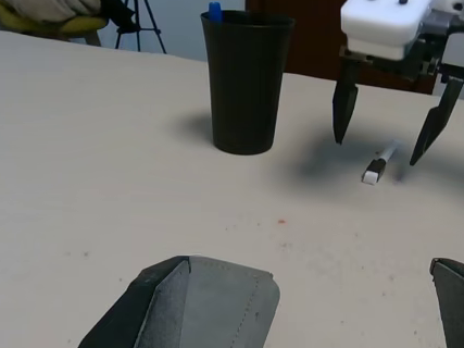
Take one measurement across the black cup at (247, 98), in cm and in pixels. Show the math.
Actual span ≈ 13.0 cm
Opposite edges: (247, 12), (247, 153)
Span in pixels = 153 − 12 = 141 px
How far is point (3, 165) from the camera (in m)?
0.355
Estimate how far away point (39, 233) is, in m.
0.281
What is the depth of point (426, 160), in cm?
41.9
